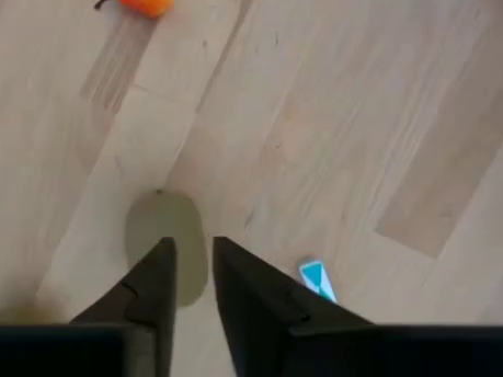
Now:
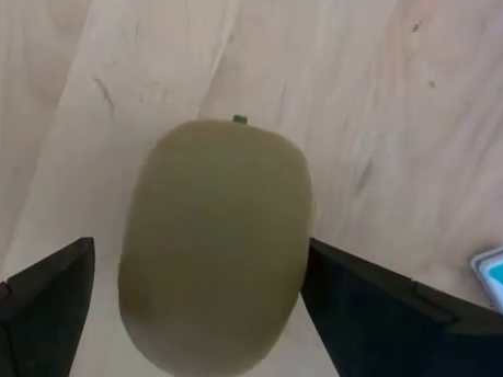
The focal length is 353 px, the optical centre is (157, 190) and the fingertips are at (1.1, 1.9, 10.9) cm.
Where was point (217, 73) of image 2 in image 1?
[177, 160]
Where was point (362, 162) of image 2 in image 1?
[248, 212]
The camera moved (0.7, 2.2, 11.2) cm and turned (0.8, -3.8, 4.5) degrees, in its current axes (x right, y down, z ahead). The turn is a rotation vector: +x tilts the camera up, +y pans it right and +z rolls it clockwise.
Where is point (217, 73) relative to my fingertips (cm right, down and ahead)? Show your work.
Match in image 1: (177, 160)
Lens distortion: small
Without the rotation = (177, 160) rotated by (-0.8, 3.8, -4.5) degrees = (198, 162)
Shift in y = 162 - 73 = 89 px
Pixels from centre = 162 - 190 = -28 px
Depth = (focal length * move down - pixels from centre * move ahead) / shift = (353 * 2.2 - (-28) * 11.2) / 89 = (776.6 - (-313.6)) / 89 = 1090.2 / 89 = 12.2 cm
Right of the camera = (x - centre x) * depth / focal length = (217 - 157) * 12.2 / 353 = 2.1 cm
Down from the camera = (y - centre y) * depth / focal length = (73 - 190) * 12.2 / 353 = -4.0 cm
From the fingertips = (right, down, depth) - fingertips = (2.1, -4.0, 12.2) - (1.1, 1.9, 10.9) = (1.0, -5.9, 1.3) cm
Between the fingers? no
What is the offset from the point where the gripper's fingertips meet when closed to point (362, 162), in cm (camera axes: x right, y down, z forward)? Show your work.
Match in image 1: (248, 212)
Lens distortion: small
Without the rotation = (248, 212) rotated by (-0.8, 3.8, -4.5) degrees = (275, 209)
Shift in x = 275 - 362 = -87 px
Pixels from centre = 275 - 157 = 118 px
Depth = (focal length * move right - pixels from centre * move ahead) / shift = (353 * 0.7 - 118 * 11.2) / (-87) = (247.1 - 1321.6) / (-87) = -1074.5 / (-87) = 12.4 cm
Right of the camera = (x - centre x) * depth / focal length = (362 - 157) * 12.4 / 353 = 7.2 cm
Down from the camera = (y - centre y) * depth / focal length = (162 - 190) * 12.4 / 353 = -1.0 cm
From the fingertips = (right, down, depth) - fingertips = (7.2, -1.0, 12.4) - (1.1, 1.9, 10.9) = (6.1, -2.9, 1.5) cm
Between the fingers? no
